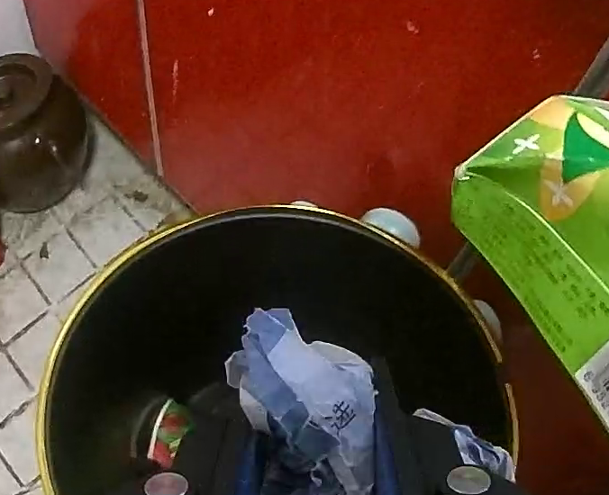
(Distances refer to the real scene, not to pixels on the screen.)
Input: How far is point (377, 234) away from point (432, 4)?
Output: 12.9 cm
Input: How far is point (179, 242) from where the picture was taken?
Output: That's 29.8 cm.
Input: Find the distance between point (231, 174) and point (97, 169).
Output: Looks like 41.7 cm.
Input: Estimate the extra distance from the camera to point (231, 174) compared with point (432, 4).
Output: Around 31.2 cm deeper.
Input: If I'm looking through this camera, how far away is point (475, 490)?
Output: 7.4 cm or so.
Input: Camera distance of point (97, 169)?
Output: It's 88.7 cm away.
